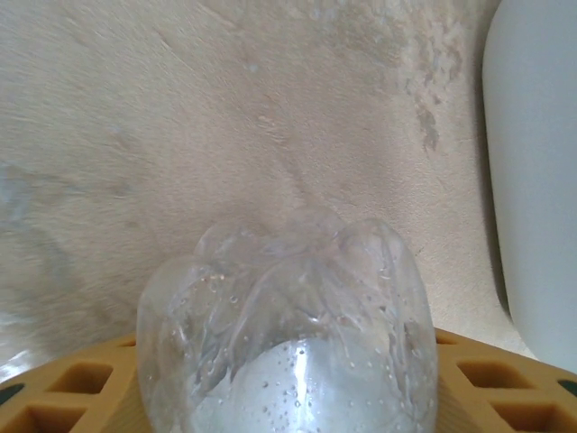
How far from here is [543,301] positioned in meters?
0.143

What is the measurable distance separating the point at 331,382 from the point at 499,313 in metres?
0.153

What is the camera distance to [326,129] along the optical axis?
120 millimetres

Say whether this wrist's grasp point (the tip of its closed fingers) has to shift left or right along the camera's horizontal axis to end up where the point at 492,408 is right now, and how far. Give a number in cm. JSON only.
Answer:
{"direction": "right", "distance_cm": 3.2}

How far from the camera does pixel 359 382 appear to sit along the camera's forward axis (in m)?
0.062

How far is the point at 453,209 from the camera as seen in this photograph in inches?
5.99

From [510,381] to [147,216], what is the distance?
0.303 feet

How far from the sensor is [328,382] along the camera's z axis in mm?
61

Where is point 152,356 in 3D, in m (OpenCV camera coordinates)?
(-0.028, 0.030, 0.073)

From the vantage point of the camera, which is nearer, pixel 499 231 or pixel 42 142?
pixel 42 142

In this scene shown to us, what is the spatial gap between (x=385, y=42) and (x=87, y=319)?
132 mm

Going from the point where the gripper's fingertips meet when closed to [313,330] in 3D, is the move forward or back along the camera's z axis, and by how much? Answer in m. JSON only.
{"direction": "back", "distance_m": 0.029}

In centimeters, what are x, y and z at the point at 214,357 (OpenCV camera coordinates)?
(-1.3, 2.6, 6.5)

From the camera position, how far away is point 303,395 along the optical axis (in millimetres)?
60

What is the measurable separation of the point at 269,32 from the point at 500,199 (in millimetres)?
114

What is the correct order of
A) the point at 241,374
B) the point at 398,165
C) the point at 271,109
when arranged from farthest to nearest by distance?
the point at 398,165 → the point at 271,109 → the point at 241,374

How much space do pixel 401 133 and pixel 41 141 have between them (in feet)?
0.383

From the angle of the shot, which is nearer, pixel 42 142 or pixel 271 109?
pixel 42 142

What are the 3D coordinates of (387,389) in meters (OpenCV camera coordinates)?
(0.018, 0.032, 0.063)

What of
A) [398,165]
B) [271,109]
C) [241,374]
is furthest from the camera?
[398,165]

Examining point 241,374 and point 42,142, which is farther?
point 42,142

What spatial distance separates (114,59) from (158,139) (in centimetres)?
2.2

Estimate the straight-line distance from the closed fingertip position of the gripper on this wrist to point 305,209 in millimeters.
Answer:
44

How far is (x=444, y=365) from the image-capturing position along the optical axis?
0.069m

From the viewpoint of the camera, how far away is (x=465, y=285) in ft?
0.528

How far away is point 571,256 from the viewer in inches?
4.96

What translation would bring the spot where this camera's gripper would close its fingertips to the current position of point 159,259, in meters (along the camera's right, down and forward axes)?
(-0.036, -0.022, 0.005)
